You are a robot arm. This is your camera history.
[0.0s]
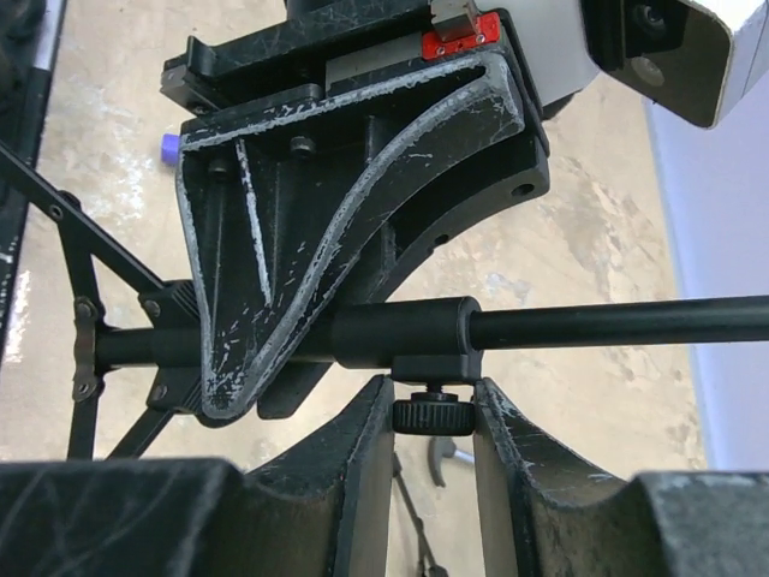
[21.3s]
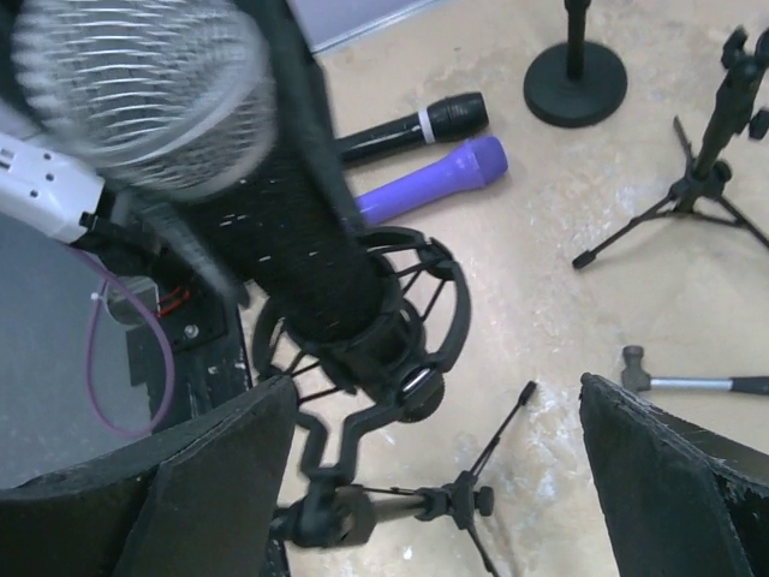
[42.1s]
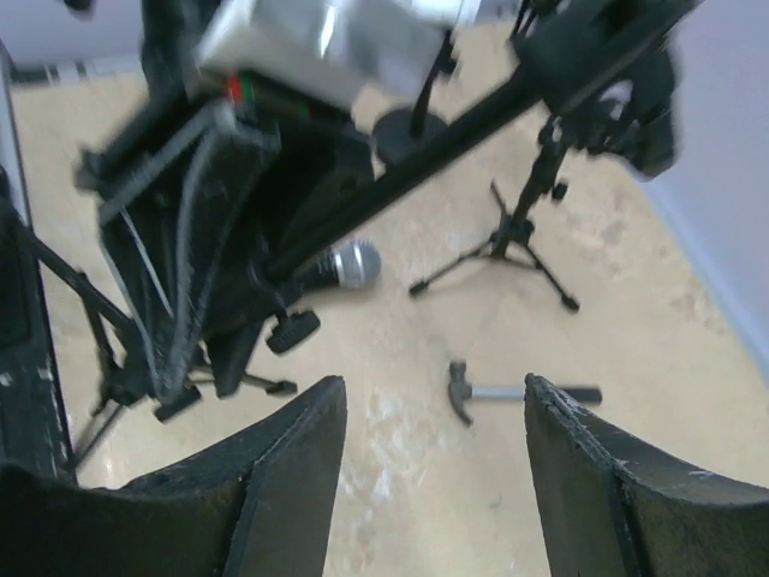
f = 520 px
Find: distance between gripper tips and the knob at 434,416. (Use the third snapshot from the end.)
2.1cm

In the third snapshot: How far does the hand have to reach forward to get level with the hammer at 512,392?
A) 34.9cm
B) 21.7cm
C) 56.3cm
B) 21.7cm

